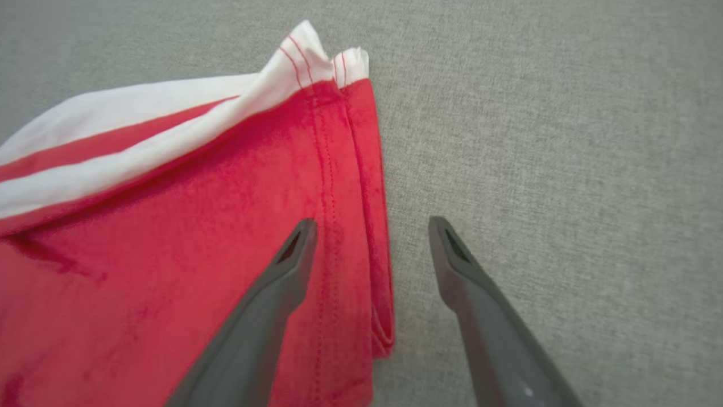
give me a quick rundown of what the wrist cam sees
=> A folded piece of fabric lies on a plain grey surface, taking up the left side of the view. It's mostly red, with a white and red striped part folded over at the top. Two dark gripper fingers reach in from the bottom edge, one over the fabric and one over the bare surface.
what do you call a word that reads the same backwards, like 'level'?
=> A palindrome
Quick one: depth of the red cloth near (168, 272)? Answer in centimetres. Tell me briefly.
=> Estimated at 12.1cm.
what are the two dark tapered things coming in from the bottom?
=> The gripper's fingers
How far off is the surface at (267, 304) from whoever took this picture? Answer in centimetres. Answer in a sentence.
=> It's roughly 6.6cm from the lens.
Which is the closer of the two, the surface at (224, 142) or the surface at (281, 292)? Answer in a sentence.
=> I'd say the surface at (281, 292).
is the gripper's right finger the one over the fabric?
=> No, the left one is
